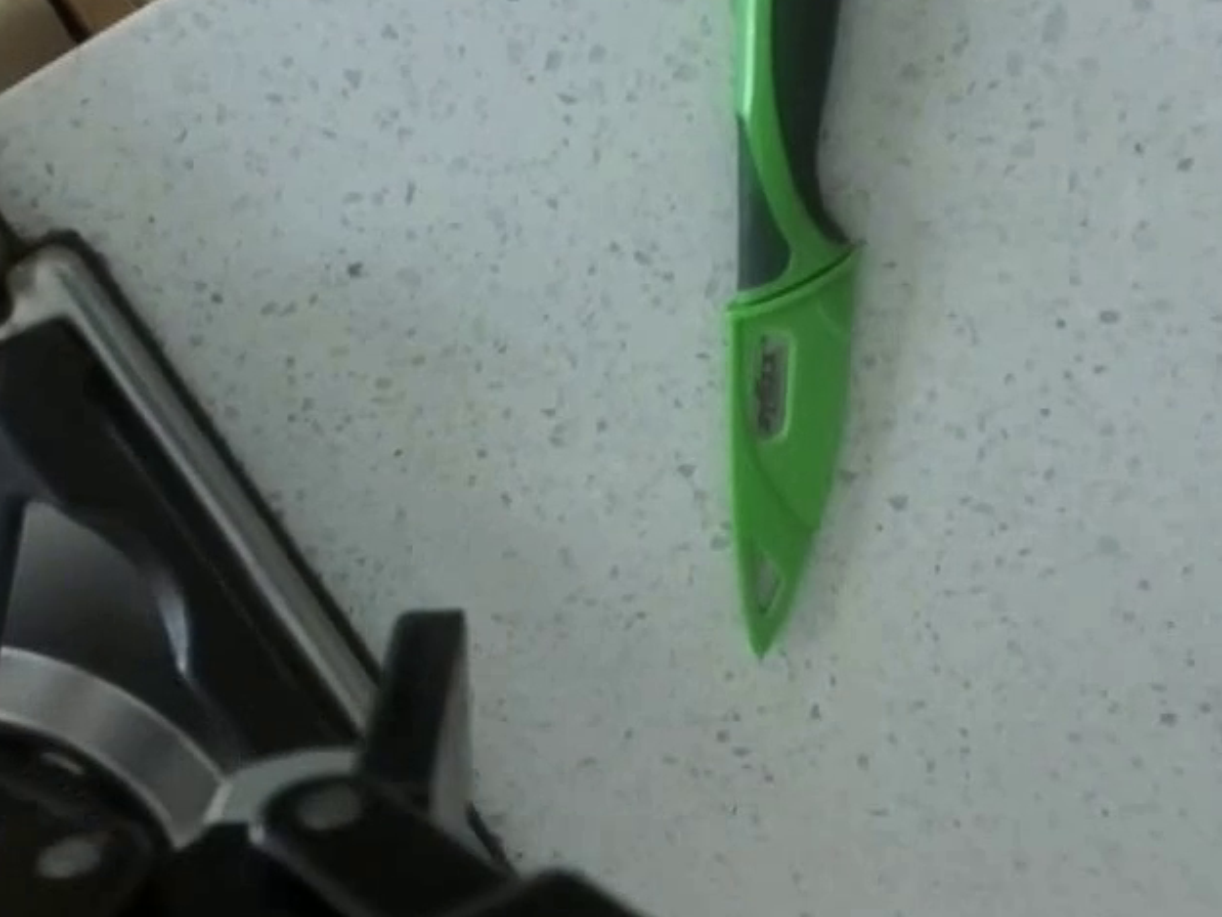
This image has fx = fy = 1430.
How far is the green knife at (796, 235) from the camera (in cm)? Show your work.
Actual size ≈ 2.3 cm
Edges: (739, 233), (844, 237)
Size in the image = √((844 - 739)² + (237 - 233)²) = 105 px
Distance from the camera = focal length × actual size / size in the image = 1430 × 2.3 / 105 = 31.3 cm
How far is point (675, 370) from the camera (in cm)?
33.1
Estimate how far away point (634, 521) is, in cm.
34.9
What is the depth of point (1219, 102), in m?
0.296
